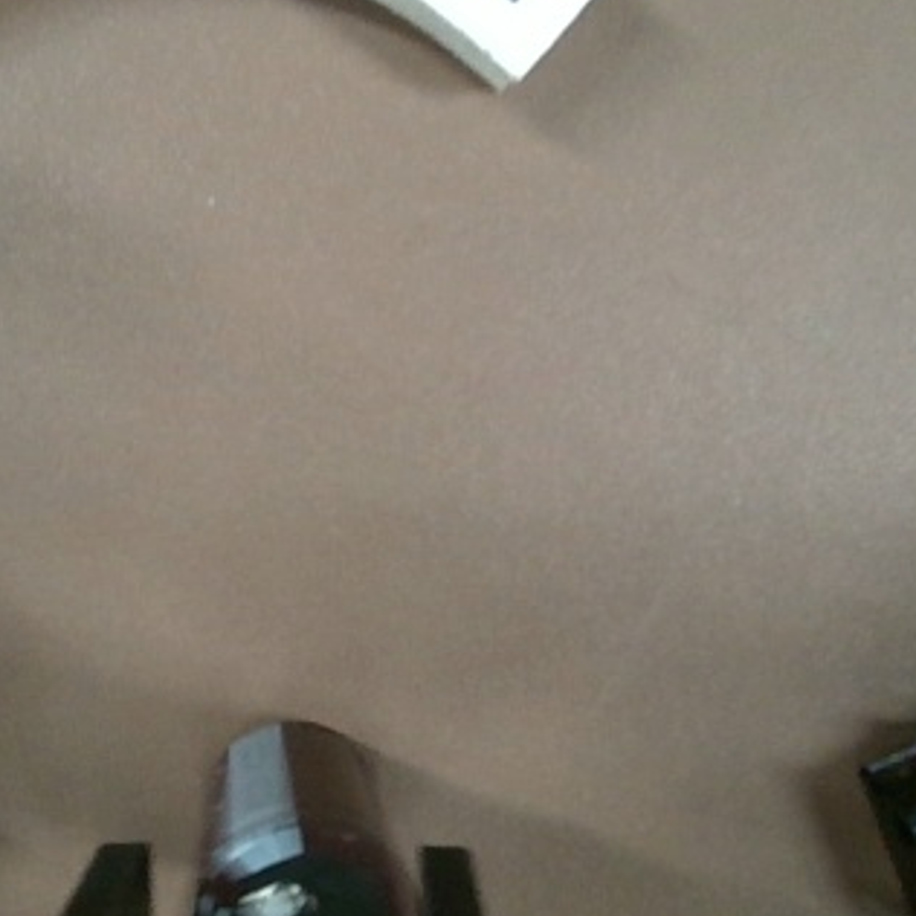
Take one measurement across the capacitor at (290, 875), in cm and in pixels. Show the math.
Actual size ≈ 2.6 cm
Edge pixels: (201, 875), (407, 875)
Apparent size = 407 − 201 = 206 px
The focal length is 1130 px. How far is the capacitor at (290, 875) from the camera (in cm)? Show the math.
Depth = focal length × actual size ÷ apparent size = 1130 × 2.6 ÷ 206 = 14.3 cm
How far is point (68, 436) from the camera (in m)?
0.176
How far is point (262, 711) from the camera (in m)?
0.185
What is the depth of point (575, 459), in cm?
18.1
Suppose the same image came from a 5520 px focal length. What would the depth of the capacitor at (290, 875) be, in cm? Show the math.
Depth = focal length × actual size ÷ apparent size = 5520 × 2.6 ÷ 206 = 69.7 cm
